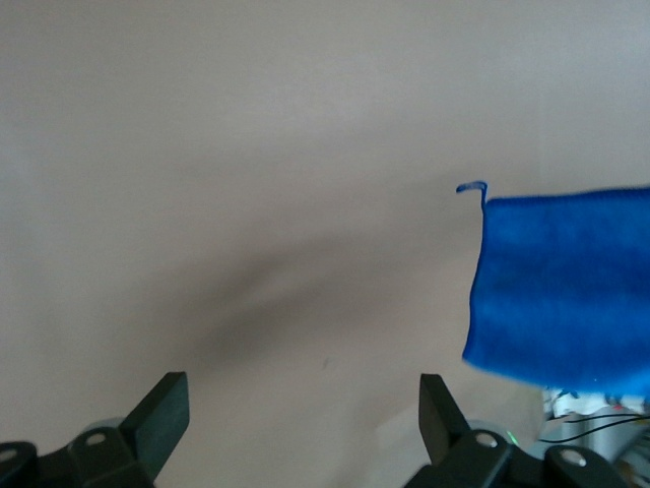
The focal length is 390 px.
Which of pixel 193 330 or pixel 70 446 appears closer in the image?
pixel 70 446

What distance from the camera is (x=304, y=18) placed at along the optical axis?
1.726 ft

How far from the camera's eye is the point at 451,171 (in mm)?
703

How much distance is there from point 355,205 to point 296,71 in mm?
212

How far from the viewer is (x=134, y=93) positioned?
446 mm

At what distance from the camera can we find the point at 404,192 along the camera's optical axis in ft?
2.163

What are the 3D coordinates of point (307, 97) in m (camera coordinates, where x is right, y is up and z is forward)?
(-0.029, 0.211, 0.548)

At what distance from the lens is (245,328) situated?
0.563m

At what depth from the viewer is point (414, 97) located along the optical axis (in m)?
0.636

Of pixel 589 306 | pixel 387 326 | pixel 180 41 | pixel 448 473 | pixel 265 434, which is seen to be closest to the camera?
pixel 448 473

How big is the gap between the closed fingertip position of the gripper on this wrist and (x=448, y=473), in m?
0.086

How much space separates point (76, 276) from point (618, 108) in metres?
1.150

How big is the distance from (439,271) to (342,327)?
22.0 centimetres

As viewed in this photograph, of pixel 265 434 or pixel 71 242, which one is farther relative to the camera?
pixel 265 434

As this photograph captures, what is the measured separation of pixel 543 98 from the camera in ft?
2.600

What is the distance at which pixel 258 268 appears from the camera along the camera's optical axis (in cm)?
55.7

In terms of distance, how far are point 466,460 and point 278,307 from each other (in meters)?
0.499

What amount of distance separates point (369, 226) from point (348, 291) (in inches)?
4.34

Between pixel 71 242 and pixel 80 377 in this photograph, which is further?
pixel 80 377

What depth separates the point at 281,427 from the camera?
0.623m

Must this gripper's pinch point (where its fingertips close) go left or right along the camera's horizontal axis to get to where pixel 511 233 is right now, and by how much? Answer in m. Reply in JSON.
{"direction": "right", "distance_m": 0.153}

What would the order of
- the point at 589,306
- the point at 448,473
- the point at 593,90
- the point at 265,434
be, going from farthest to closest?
the point at 593,90, the point at 265,434, the point at 589,306, the point at 448,473

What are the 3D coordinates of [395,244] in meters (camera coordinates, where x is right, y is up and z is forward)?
(0.114, 0.007, 0.669)

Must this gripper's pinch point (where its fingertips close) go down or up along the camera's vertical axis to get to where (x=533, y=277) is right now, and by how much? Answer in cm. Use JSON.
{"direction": "up", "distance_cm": 4.1}

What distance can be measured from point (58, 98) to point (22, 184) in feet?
0.324

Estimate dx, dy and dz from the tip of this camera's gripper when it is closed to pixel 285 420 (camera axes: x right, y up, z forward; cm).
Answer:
(-5.7, -21.1, 46.0)

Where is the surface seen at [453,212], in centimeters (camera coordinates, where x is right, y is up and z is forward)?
(23.1, 6.5, 72.4)
